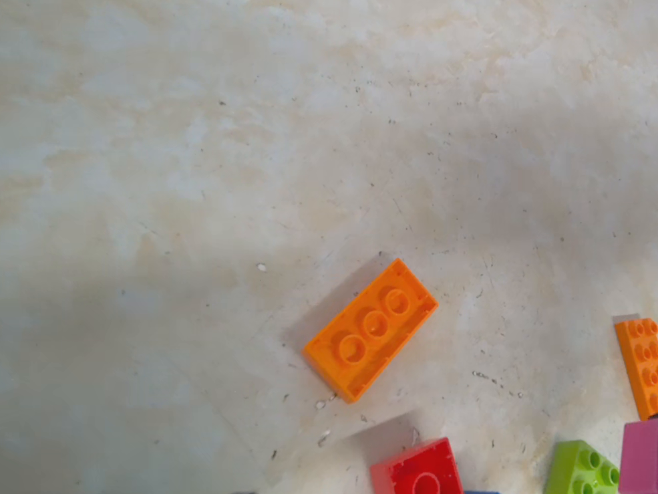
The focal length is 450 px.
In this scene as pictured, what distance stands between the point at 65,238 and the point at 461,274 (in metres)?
0.177

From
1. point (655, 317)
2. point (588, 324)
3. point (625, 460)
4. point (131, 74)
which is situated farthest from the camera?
point (655, 317)

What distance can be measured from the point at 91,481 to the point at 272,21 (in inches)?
8.61

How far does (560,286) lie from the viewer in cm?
27.0

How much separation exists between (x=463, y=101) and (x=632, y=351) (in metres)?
0.198

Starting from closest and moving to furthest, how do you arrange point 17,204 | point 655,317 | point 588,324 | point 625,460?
point 625,460 < point 17,204 < point 588,324 < point 655,317

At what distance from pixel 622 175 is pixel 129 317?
358 millimetres

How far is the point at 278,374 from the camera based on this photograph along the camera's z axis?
20.6 cm

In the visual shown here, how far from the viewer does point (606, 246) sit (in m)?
0.297

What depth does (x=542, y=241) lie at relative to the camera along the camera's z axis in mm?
278

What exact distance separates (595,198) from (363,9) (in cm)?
21.3

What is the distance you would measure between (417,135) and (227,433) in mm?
182

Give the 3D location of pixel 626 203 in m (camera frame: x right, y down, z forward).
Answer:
(0.245, -0.034, 0.323)

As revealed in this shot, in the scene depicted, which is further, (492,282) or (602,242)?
(602,242)

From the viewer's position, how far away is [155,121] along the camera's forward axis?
0.760 ft

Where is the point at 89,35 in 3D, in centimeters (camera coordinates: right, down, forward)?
(-9.9, -8.7, 23.8)

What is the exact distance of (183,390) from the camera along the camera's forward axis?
19.6 cm

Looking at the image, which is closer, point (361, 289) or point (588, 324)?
point (361, 289)

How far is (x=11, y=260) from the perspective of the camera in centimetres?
19.8

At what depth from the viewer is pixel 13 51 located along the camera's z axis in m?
0.226

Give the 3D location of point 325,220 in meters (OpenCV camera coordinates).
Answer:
(0.001, -0.012, 0.238)

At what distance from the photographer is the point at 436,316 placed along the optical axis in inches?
9.29

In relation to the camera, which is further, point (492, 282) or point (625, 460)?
point (492, 282)
